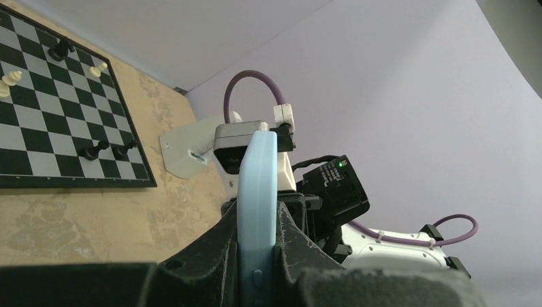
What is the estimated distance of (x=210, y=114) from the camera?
1020 millimetres

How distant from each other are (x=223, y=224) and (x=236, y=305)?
2.8 centimetres

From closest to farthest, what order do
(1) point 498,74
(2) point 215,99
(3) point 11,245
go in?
(3) point 11,245 < (1) point 498,74 < (2) point 215,99

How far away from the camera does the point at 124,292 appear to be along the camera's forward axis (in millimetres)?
32

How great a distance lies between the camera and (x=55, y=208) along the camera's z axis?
15.52 inches

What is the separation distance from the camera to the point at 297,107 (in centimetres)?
92.6

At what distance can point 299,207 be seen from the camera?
9.11 inches

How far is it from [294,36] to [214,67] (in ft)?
0.945

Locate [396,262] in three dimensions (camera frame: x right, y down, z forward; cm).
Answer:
(16.8, 14.6, 38.4)

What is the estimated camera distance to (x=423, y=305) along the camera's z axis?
0.030 m

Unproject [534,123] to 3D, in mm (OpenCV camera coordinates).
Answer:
(690, -79, 744)

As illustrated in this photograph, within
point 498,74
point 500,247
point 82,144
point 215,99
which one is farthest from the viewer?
point 215,99

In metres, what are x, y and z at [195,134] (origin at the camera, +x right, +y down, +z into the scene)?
(-0.178, -0.044, 0.690)

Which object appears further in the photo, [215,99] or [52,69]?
[215,99]

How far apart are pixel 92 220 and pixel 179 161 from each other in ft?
0.864

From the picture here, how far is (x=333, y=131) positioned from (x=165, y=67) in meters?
0.542

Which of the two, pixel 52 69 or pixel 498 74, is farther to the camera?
pixel 498 74

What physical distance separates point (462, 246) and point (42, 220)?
0.888m

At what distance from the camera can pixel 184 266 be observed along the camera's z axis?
7.1cm

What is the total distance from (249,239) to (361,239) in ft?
1.078

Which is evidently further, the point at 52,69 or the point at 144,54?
the point at 144,54

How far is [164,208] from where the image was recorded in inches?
23.75

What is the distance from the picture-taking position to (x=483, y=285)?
0.714 m
